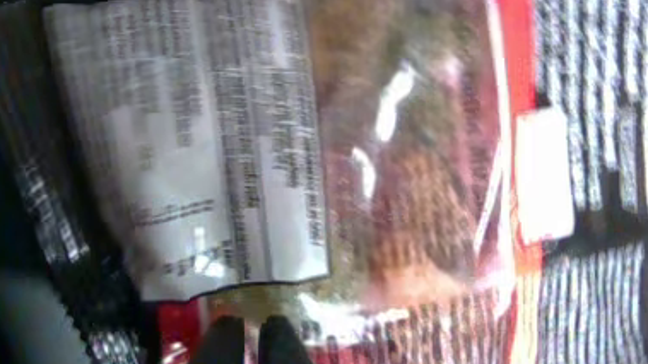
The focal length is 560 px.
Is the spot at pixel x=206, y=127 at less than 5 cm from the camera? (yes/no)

no

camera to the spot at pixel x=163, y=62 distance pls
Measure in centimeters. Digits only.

8.4

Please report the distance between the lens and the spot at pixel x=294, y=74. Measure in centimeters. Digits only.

9.0

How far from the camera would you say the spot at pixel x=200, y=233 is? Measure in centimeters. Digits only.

8.9

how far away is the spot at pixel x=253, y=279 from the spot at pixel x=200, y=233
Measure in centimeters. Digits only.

1.2

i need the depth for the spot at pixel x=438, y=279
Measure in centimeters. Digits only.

10.3

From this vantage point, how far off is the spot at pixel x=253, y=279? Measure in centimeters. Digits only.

9.2

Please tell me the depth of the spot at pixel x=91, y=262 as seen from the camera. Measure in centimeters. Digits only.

8.9

